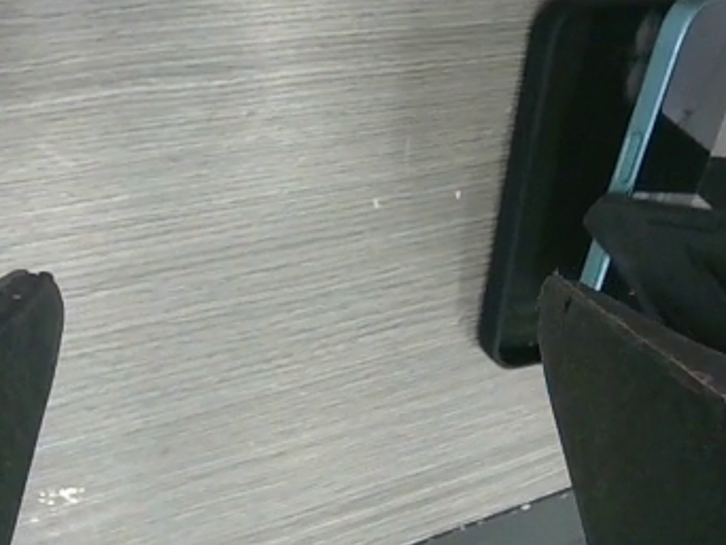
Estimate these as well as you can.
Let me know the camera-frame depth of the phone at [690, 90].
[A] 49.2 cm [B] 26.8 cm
B
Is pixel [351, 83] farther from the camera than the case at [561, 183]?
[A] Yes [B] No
B
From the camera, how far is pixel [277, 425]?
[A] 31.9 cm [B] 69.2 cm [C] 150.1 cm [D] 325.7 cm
A
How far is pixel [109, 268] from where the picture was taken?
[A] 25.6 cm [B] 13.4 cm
A
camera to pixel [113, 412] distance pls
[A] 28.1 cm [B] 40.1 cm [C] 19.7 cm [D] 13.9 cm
A
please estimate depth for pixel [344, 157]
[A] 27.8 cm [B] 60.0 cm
A
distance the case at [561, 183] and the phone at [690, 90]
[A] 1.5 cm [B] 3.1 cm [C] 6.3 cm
C
